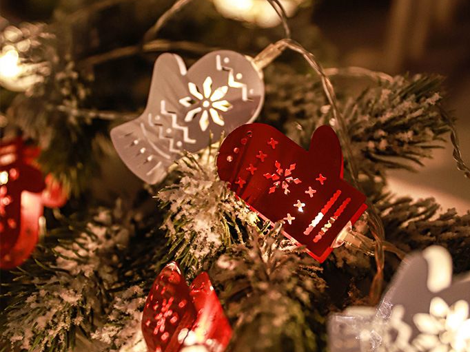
The segment joining the red ornament at pixel 292,183 and the snowflake cutout at pixel 448,335 has a length of 0.072 m.
The red ornament at pixel 292,183 is roughly 0.036 m across.
